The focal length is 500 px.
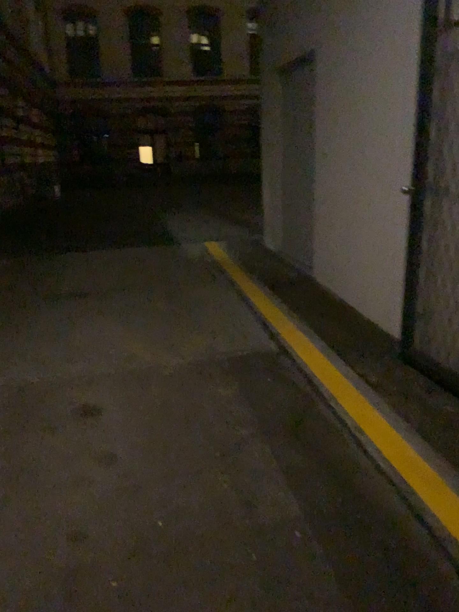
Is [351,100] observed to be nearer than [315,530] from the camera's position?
No

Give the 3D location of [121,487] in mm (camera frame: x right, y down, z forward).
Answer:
(-483, 854, 2287)

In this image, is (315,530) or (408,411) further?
(408,411)

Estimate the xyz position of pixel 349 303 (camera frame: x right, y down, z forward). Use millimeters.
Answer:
(1040, 37, 4355)

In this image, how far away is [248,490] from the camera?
224cm

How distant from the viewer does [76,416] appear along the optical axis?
2.92 meters

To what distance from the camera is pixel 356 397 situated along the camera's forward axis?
285 centimetres

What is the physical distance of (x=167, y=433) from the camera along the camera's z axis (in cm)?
272

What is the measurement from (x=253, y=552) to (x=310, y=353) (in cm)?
172

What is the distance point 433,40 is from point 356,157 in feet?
3.96

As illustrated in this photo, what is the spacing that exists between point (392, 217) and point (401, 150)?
1.51 ft

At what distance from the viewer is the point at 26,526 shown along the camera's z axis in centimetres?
208

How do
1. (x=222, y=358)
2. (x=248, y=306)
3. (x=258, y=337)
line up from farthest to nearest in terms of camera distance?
(x=248, y=306) > (x=258, y=337) > (x=222, y=358)

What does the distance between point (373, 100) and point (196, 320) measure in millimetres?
2202

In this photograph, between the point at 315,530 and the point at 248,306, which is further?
the point at 248,306

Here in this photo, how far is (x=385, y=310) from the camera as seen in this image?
12.2 feet

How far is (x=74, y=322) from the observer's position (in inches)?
173

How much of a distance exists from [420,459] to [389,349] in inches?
48.2

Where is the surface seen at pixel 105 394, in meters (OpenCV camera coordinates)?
(-0.77, 0.60, 3.16)

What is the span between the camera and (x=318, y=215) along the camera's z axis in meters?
4.97

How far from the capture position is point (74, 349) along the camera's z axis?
152 inches

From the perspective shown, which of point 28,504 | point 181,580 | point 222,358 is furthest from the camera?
point 222,358

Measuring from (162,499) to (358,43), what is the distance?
11.5 ft
